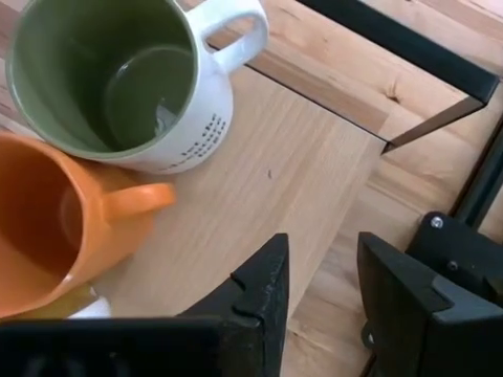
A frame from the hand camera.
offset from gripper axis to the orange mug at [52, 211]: left 18 cm, down 4 cm
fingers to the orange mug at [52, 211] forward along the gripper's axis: 12 cm
